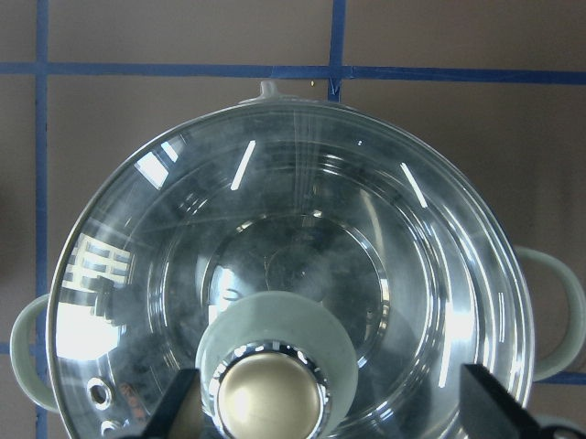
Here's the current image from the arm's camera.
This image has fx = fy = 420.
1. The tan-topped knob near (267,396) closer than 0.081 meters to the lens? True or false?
False.
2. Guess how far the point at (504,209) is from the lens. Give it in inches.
Its depth is about 13.1 inches.
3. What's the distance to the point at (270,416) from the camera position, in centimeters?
Around 15.2 centimeters.
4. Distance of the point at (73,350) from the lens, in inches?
I'd say 8.5 inches.
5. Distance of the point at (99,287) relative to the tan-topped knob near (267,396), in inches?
It comes to 4.7 inches.
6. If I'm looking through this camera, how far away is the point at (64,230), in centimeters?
It's about 35.2 centimeters away.
